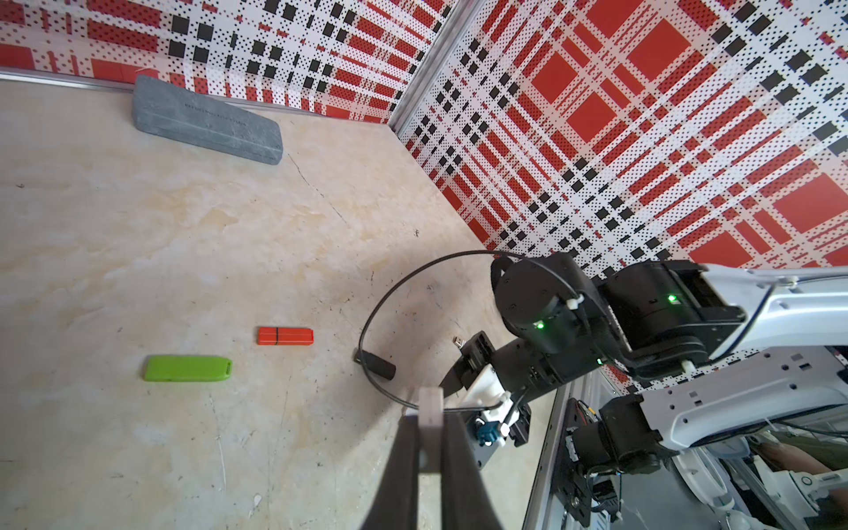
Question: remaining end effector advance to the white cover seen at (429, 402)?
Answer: ~0.5 centimetres.

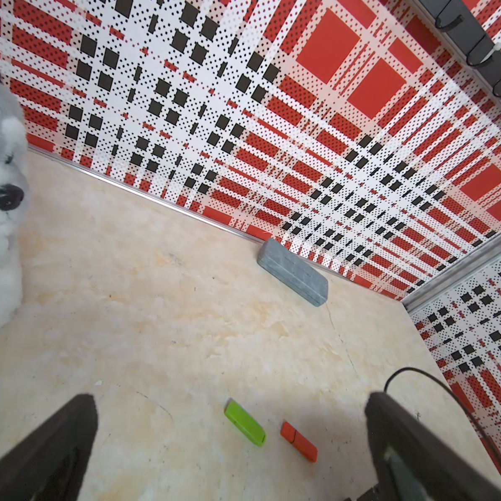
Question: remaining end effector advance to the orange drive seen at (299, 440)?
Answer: ~16.2 centimetres.

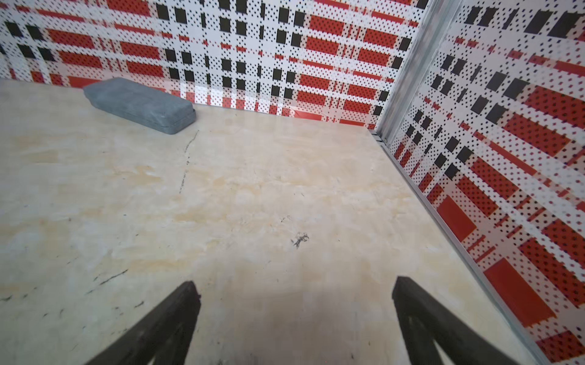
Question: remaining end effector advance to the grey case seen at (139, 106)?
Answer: ~27.1 centimetres.

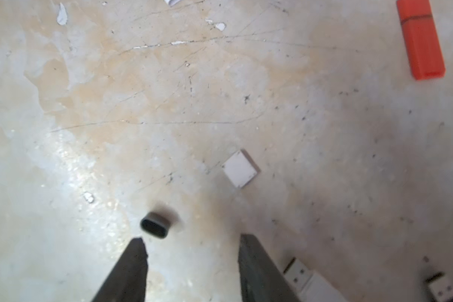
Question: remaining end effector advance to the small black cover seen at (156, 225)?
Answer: ~4.6 centimetres.

